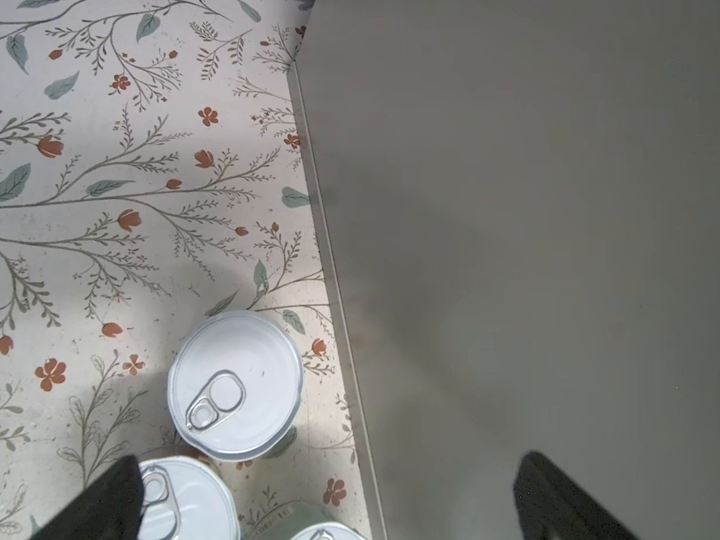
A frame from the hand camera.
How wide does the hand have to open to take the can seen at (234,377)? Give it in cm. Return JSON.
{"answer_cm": 7.3}
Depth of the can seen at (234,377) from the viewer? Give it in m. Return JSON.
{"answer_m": 0.217}
